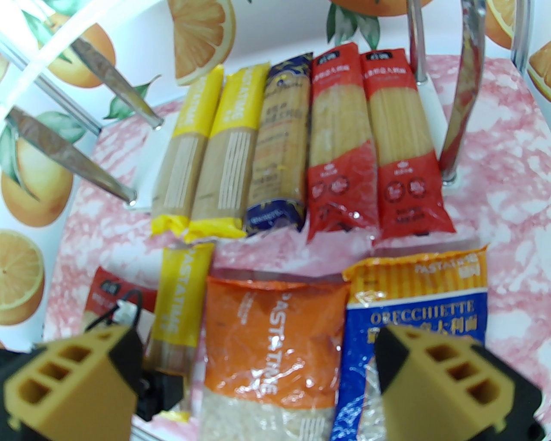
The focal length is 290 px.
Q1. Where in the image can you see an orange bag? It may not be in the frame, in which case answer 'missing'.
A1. 275,340

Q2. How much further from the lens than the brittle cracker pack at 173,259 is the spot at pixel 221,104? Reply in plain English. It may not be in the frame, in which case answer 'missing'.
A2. missing

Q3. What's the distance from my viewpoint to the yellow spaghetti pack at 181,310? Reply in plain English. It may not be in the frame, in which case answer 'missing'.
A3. It's about 36.9 centimeters away.

